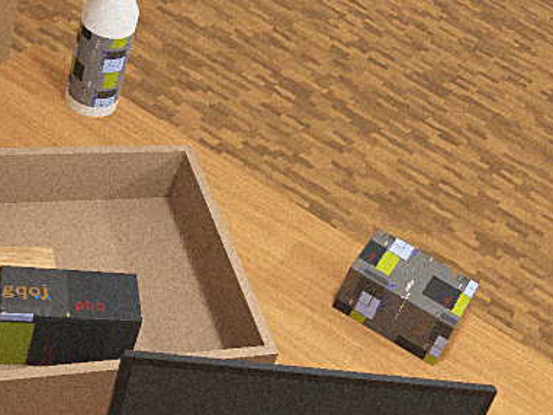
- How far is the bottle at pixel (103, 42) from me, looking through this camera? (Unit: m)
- 1.34 m
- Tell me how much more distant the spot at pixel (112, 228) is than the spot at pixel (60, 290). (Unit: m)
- 0.19 m
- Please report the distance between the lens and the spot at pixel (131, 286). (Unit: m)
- 1.13 m
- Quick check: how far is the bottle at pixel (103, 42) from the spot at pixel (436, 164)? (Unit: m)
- 1.72 m
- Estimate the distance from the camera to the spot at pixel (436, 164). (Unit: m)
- 2.95 m
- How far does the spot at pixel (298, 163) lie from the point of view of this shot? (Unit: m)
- 2.80 m
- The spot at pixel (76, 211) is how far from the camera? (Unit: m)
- 1.29 m
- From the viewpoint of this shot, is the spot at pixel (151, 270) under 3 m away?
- yep
